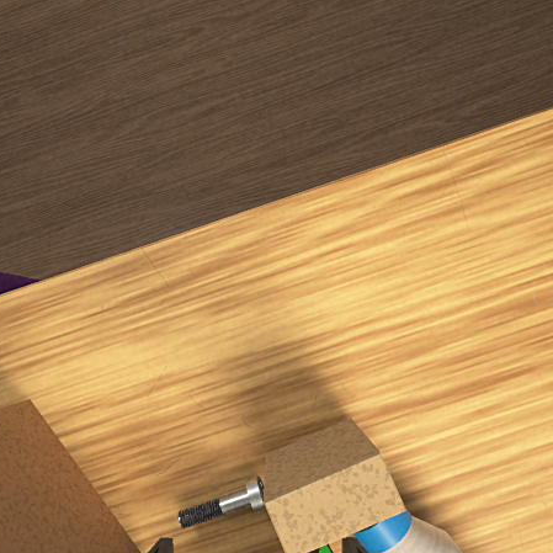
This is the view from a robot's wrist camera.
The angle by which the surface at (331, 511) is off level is 0 deg.
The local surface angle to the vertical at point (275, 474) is 0 deg.
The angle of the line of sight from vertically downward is 6 deg.
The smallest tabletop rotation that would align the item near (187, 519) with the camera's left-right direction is 20 deg.
